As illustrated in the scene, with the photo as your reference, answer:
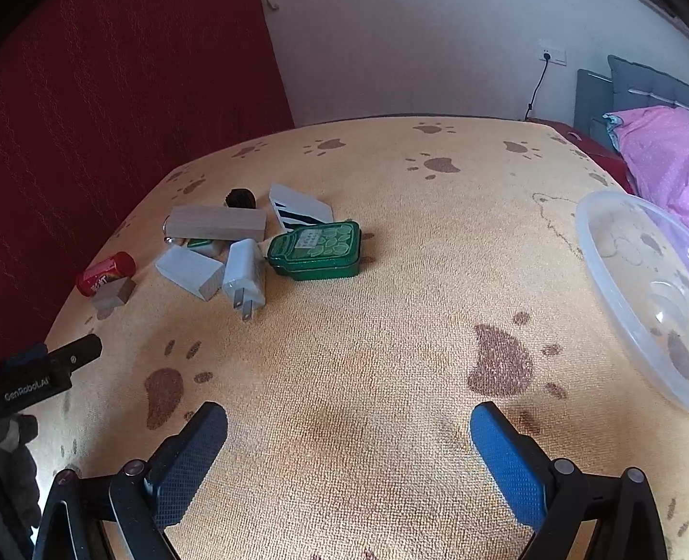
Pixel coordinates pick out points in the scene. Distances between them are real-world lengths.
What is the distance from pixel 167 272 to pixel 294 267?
126 mm

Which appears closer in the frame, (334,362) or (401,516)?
(401,516)

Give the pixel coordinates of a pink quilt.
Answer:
[676,157]

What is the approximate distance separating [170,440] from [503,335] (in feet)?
0.55

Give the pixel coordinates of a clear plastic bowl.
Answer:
[604,268]

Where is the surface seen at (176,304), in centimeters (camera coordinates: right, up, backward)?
(-14.1, -1.6, -21.9)

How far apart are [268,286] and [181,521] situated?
0.17m

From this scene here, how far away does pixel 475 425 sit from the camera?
98 mm

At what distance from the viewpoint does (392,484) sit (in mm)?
107

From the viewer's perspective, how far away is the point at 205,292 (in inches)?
8.18

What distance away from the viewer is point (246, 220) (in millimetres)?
245

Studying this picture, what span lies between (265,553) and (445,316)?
0.530ft

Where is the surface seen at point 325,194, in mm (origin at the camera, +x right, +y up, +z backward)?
(-19, 85, -287)

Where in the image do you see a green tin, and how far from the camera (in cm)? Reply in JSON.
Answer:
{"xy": [318, 251], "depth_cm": 19.7}

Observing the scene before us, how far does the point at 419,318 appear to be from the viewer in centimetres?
16.8

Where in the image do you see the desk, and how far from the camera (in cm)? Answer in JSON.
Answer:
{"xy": [373, 316], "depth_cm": 17.5}

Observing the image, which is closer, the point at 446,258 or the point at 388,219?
the point at 446,258

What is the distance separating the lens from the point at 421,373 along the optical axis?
5.67 inches

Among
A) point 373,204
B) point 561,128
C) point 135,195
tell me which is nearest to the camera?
point 373,204

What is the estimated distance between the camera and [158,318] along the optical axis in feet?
0.69

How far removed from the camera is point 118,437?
0.14 metres
